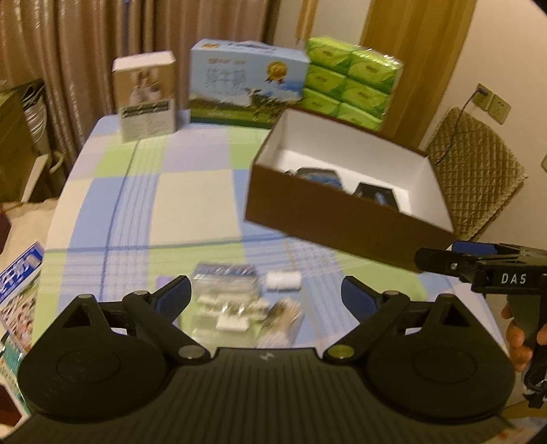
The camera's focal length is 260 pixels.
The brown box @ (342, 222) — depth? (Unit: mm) 359mm.
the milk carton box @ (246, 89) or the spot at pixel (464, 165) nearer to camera The milk carton box @ (246, 89).
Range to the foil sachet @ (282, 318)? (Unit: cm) 27.2cm.
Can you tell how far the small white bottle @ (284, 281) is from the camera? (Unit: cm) 33.1cm.
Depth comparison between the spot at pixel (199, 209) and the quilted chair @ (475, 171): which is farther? The quilted chair @ (475, 171).
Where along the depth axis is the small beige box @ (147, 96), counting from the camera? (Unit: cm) 45.3cm.
